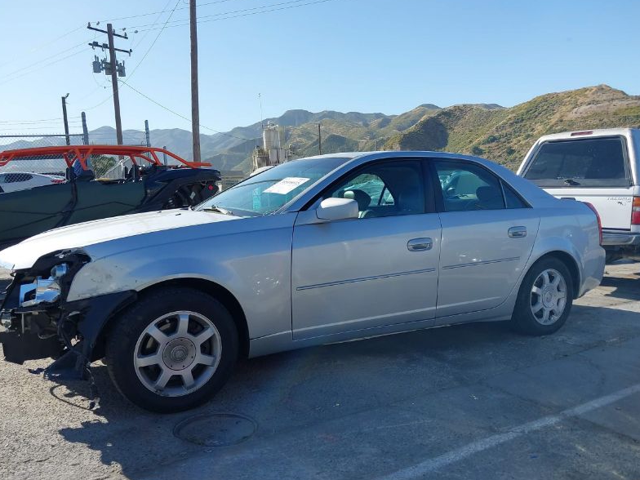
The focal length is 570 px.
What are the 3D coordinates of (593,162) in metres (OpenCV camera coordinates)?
(3.61, -1.03, 7.48)

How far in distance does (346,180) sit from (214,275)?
1334 millimetres

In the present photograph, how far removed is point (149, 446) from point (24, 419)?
95 cm

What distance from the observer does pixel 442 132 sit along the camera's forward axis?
199 feet

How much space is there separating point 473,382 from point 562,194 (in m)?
4.34

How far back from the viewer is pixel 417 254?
4322 mm

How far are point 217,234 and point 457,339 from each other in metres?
2.60

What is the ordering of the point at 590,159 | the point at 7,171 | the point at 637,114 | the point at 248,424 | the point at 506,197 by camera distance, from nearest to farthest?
the point at 248,424
the point at 506,197
the point at 590,159
the point at 7,171
the point at 637,114

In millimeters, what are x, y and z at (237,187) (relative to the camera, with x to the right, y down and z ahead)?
(-720, -458, 4937)

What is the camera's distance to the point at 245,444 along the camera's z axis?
124 inches

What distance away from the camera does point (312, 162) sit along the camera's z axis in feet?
15.5

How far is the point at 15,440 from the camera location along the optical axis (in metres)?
3.22

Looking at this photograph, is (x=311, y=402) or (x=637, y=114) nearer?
(x=311, y=402)

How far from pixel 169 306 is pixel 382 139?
66836 mm

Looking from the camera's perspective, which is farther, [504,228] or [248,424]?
[504,228]

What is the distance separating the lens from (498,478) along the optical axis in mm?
2808

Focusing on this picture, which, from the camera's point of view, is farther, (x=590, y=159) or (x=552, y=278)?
(x=590, y=159)

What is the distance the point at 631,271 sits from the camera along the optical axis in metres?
8.94

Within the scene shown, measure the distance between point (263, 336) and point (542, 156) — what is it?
5.80m

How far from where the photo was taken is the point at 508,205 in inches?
197

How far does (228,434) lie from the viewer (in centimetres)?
328

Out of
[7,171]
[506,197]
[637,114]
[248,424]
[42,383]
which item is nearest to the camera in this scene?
[248,424]

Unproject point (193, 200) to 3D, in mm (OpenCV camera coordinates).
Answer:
(-2135, -670, 9617)
